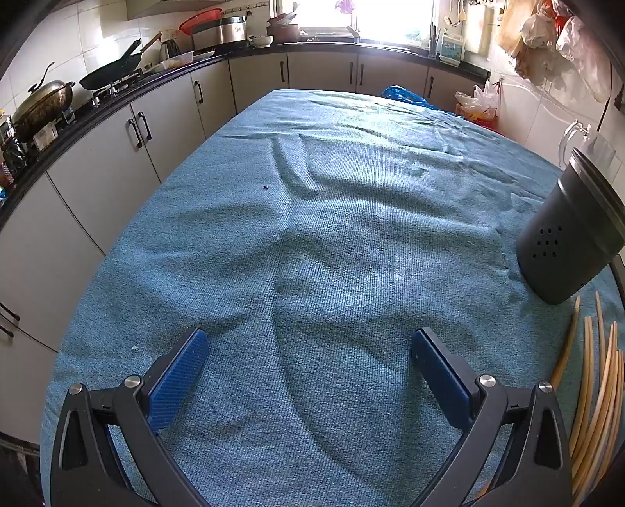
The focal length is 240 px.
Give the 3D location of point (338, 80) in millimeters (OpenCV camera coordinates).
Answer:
(143, -941, 998)

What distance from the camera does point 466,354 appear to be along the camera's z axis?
10.3 cm

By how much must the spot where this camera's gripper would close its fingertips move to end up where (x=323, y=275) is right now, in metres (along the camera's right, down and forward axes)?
(0.007, -0.026, 0.002)

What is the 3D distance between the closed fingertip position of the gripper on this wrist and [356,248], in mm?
52

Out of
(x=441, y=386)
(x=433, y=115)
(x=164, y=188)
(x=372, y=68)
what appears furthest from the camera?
(x=372, y=68)

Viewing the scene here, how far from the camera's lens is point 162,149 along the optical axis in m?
0.774

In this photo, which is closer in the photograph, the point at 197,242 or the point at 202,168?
the point at 197,242

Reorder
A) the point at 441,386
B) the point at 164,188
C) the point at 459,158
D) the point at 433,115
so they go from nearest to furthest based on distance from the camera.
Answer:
the point at 441,386 < the point at 164,188 < the point at 459,158 < the point at 433,115

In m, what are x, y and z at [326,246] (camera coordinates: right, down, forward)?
(0.010, -0.008, 0.145)

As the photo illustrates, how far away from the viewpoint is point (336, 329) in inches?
4.49

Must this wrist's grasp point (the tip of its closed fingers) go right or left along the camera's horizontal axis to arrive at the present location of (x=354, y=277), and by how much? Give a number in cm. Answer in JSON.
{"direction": "right", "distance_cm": 2.5}

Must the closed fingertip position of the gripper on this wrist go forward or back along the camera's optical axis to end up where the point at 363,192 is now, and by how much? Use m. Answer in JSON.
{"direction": "forward", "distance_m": 0.046}

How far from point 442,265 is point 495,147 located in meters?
0.314

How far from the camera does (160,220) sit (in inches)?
6.27

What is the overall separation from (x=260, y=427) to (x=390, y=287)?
3.86 inches

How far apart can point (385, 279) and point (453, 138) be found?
0.908ft

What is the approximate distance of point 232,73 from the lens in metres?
1.026

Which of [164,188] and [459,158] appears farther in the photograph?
[459,158]

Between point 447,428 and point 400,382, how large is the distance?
0.124 feet

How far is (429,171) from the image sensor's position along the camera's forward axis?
203 millimetres

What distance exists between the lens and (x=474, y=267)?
13.6 centimetres

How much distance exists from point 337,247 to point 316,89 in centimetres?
129.9

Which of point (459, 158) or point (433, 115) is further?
point (433, 115)

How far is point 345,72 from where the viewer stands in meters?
0.952

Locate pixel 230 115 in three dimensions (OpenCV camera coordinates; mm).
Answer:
(-487, -875, 1206)

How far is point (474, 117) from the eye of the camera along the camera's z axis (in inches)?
29.27

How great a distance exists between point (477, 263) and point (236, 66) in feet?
4.886
